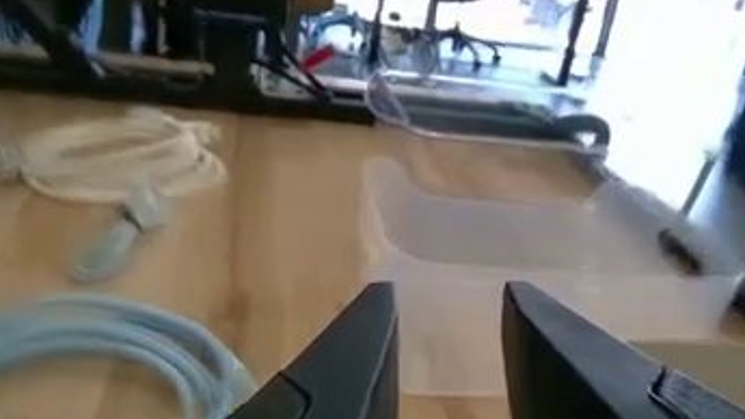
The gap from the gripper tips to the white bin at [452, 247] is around 14.8 in.
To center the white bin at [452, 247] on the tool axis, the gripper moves 1.0 in to the right and 5.7 in down.
